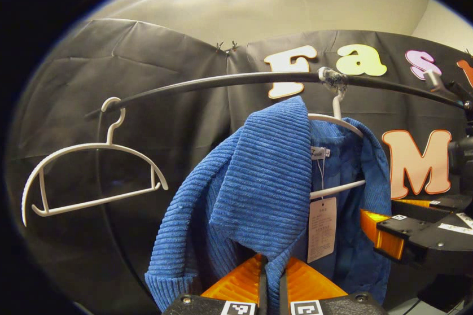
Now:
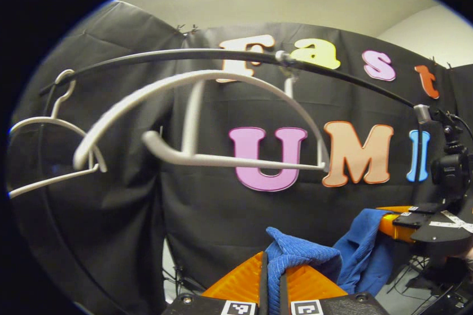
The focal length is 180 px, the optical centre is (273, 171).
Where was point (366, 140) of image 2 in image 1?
[425, 148]
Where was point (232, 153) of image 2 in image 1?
hidden
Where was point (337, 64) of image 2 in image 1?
[384, 69]
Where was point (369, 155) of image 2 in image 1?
[430, 164]
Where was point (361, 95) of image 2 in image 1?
[413, 100]
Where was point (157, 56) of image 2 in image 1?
[199, 84]
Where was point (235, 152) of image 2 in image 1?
hidden
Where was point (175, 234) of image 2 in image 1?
hidden
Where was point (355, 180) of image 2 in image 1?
[416, 191]
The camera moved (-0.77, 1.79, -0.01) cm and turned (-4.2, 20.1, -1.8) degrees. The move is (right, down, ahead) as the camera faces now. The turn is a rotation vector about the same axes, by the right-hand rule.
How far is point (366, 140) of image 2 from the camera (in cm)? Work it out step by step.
Match in image 1: (425, 148)
Lens distortion: too large to triangulate
Estimated depth ≈ 65.1 cm
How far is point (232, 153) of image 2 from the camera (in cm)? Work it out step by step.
Match in image 1: hidden, so can't triangulate
Estimated depth ≈ 70.7 cm
